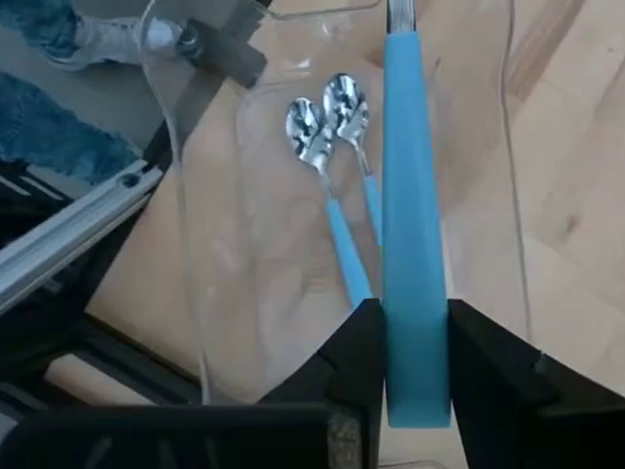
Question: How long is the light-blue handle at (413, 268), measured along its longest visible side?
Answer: 9.5 cm

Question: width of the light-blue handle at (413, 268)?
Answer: 1.3 cm

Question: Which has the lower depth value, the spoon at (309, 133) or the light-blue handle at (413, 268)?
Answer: The light-blue handle

